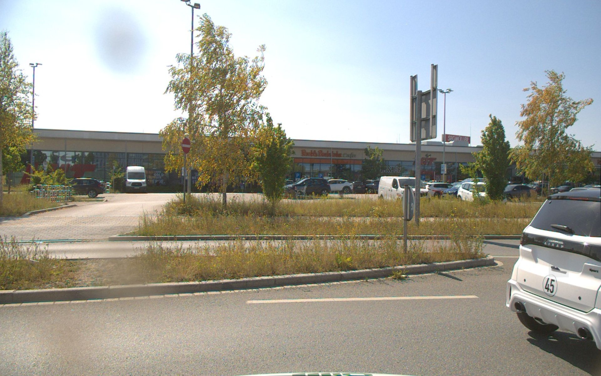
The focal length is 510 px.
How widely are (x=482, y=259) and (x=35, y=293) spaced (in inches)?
198

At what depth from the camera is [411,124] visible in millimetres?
16359

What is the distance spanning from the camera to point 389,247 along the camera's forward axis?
8.83 meters

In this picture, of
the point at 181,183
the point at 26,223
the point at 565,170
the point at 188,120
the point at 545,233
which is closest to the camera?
the point at 545,233

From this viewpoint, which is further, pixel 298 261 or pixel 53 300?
pixel 298 261

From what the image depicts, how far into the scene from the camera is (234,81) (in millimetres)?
21487

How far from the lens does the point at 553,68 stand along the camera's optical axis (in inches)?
930

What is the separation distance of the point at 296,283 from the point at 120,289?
2.31m

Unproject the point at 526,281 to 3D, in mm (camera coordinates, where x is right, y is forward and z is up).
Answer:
(1800, 4117, -752)

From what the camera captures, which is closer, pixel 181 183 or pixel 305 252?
pixel 305 252

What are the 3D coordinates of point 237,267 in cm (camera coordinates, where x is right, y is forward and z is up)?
(-98, 722, -112)

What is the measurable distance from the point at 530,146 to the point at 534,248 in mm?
21029

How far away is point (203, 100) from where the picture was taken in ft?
72.5

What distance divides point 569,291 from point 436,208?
1704 cm

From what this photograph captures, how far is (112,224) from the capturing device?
51.4ft

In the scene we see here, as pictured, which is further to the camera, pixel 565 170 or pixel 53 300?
pixel 565 170

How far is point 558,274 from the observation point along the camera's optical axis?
386 cm

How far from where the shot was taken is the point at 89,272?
7419mm

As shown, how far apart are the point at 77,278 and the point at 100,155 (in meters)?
59.5

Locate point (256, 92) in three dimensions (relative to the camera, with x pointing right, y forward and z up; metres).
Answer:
(-2.07, 21.46, 3.75)

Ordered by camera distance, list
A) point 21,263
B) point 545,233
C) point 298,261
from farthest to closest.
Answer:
point 298,261 > point 21,263 > point 545,233

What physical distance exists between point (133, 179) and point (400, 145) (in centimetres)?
3571

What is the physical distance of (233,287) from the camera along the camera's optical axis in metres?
6.75
